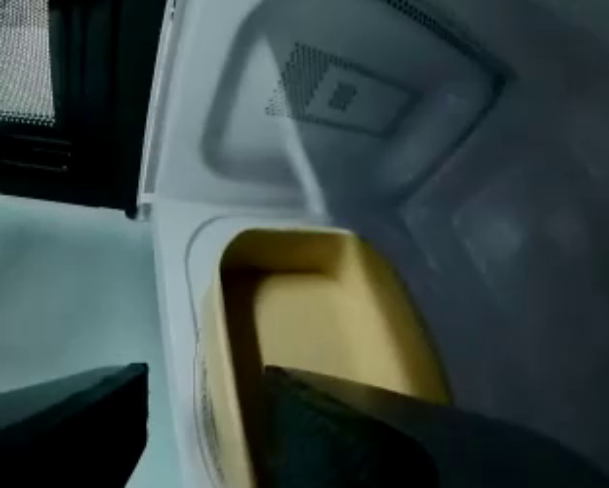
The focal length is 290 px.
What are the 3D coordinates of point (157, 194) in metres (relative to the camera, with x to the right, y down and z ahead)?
(-0.107, -0.037, 0.196)

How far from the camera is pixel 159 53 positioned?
0.385 feet

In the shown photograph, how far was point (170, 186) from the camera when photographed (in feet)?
0.63

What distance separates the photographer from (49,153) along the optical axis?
15.1 centimetres

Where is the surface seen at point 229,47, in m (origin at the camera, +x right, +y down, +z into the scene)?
(-0.032, -0.096, 0.123)

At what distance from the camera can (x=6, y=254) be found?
145 millimetres

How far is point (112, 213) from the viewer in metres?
0.21

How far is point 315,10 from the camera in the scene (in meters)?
0.13

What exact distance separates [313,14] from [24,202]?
251 millimetres

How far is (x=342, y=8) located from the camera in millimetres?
132

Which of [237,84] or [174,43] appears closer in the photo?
[174,43]

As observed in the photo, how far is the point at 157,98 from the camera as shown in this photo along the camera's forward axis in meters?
0.14

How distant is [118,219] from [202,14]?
0.17m

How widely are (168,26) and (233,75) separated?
43 mm

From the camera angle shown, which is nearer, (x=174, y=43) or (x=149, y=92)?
(x=174, y=43)

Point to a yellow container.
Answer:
[344, 317]
